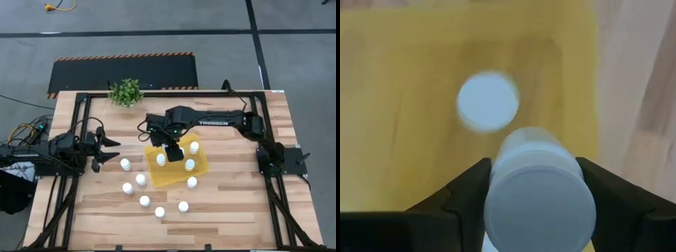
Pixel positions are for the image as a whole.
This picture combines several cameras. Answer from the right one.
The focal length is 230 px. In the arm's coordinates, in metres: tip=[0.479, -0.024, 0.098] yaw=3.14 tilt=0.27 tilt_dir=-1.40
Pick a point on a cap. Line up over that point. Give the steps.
Cap: pixel (539, 203)
Where the gripper would land: (534, 165)
Error right in the image ≈ 0.000 m
Error up in the image ≈ -0.002 m
Image right, in the arm's axes = (cos(yaw), sin(yaw)) = (cos(3.14), sin(3.14)) = (-1.000, 0.002)
Image up, in the arm's axes = (-sin(yaw), cos(yaw)) = (-0.002, -1.000)
Move = error right × image right + error up × image up = 0.000 × (-1.000, 0.002) + (-0.002) × (-0.002, -1.000) = (0.000, 0.002) m
Target = tip + move = (0.479, -0.024) + (0.000, 0.002) = (0.479, -0.022) m
Length of the move = √(0.000² + 0.002²) = 0.002 m
Lined up already (within 0.02 m)? 0.002 < 0.02, so yes
